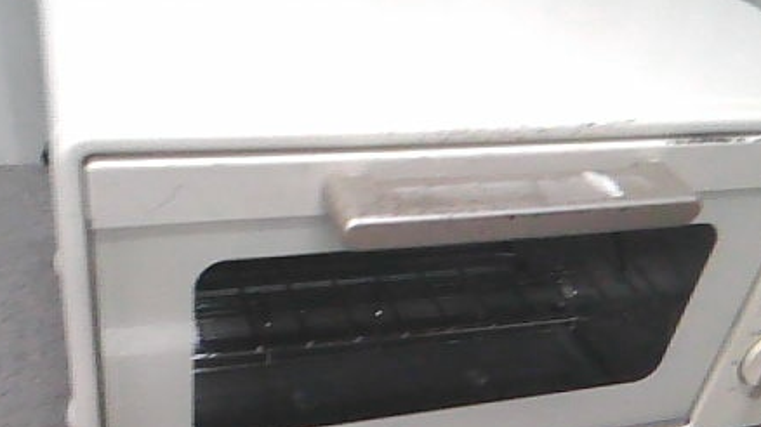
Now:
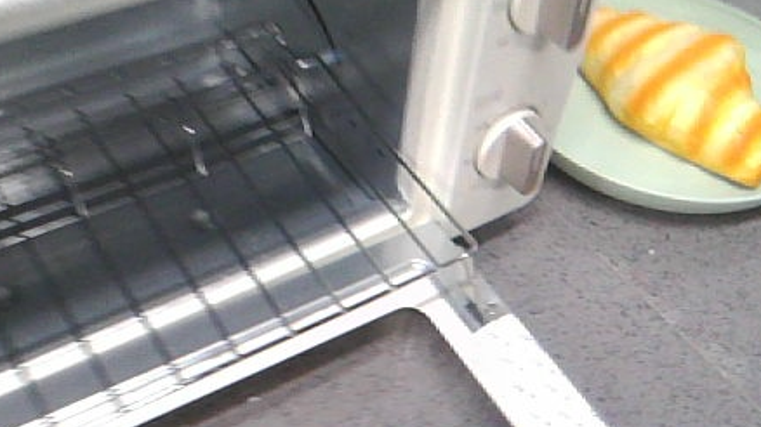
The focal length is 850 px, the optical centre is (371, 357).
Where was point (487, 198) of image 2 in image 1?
[739, 405]
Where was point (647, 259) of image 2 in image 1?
out of view
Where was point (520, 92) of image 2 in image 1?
out of view
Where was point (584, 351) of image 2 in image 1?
out of view
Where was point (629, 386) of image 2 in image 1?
out of view
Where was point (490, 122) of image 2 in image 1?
out of view
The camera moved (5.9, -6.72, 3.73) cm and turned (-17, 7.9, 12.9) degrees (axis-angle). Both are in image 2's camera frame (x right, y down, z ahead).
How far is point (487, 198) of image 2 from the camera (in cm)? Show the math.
Match in image 1: (739, 405)
Lens distortion: small
Without the rotation = (739, 405) rotated by (17, -7.9, -12.9) degrees = (592, 83)
Parallax in y = 83 - 198 = -115 px
Pixels from centre = 83 - 357 = -274 px
Depth = (focal length · move down - pixels from centre · move ahead) / parallax = (850 · (-6.72) - (-274) · 3.73) / (-115) = (-5712 - (-1022.02)) / (-115) = -4689.98 / (-115) = 40.8 cm
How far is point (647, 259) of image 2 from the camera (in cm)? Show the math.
Match in image 1: out of view, so can't triangulate
Depth ≈ 45.8 cm
